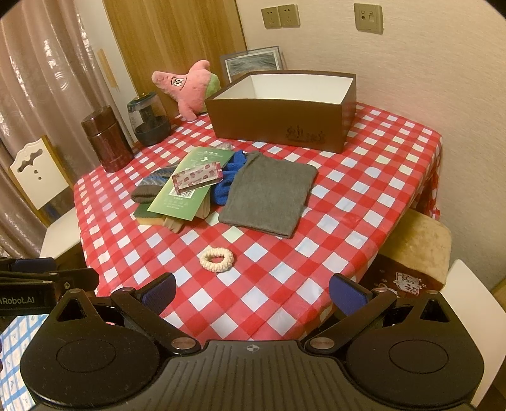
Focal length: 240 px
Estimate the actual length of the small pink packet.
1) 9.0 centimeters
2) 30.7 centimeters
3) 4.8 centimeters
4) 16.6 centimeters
1) 9.0 centimeters
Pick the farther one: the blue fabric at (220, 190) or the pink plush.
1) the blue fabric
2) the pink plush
2) the pink plush
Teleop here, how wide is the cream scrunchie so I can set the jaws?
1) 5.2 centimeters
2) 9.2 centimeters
1) 5.2 centimeters
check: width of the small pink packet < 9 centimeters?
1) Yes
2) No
1) Yes
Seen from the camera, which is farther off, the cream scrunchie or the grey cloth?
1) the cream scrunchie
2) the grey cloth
2) the grey cloth
